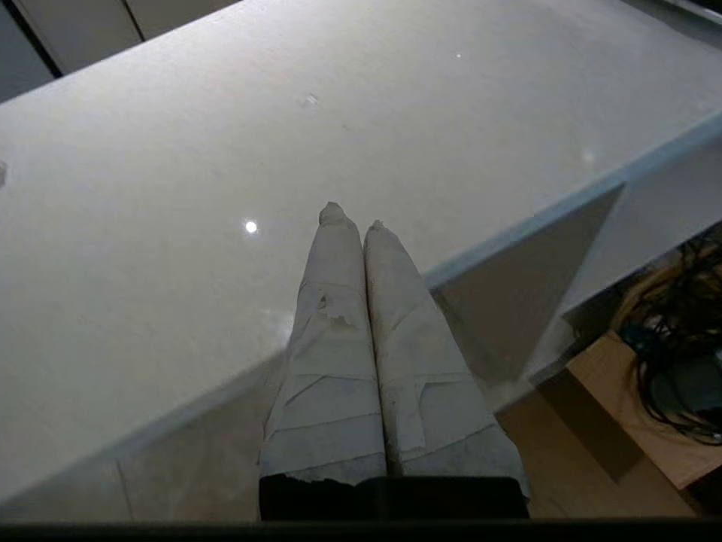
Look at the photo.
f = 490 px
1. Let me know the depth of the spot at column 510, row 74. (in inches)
23.8 inches
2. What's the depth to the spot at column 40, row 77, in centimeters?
159.3 centimeters
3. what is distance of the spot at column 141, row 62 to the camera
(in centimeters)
69.3 centimeters
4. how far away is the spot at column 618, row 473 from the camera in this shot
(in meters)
1.186 meters
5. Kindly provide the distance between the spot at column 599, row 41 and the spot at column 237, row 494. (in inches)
46.5 inches
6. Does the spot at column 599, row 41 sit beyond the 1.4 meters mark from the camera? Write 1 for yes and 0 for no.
0
